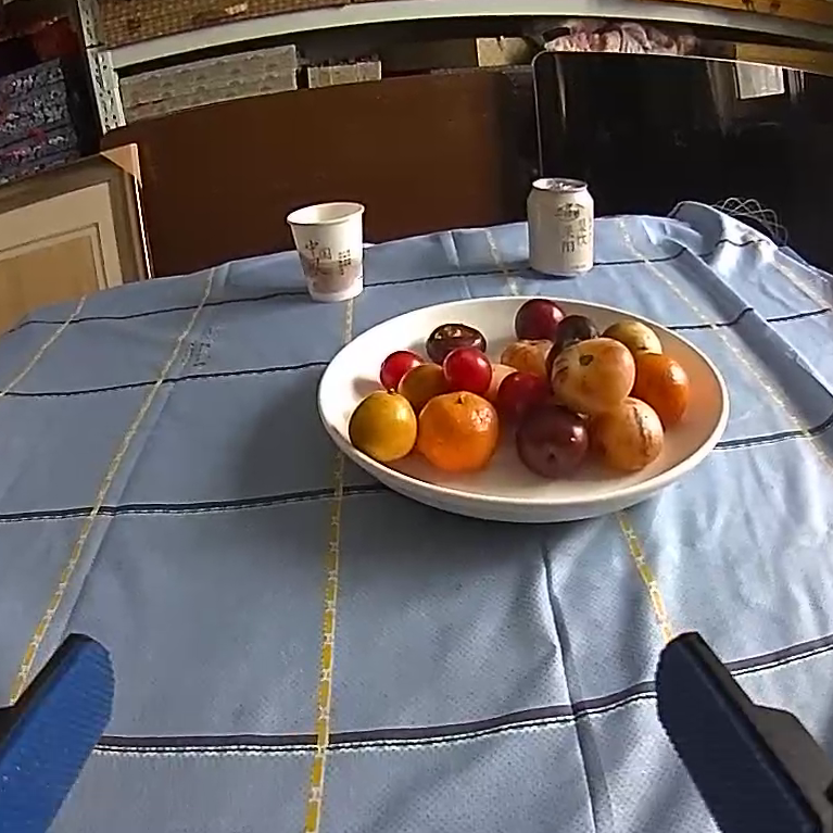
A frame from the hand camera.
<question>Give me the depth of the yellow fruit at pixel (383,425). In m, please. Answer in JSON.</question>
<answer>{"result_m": 0.353}</answer>
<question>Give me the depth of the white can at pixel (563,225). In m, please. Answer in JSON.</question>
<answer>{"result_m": 0.595}</answer>
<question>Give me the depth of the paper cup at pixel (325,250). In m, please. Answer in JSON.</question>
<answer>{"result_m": 0.599}</answer>
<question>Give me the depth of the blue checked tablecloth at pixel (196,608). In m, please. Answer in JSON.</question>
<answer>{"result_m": 0.324}</answer>
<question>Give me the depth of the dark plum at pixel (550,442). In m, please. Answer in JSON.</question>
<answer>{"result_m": 0.351}</answer>
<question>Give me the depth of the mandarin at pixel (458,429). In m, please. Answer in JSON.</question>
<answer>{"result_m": 0.357}</answer>
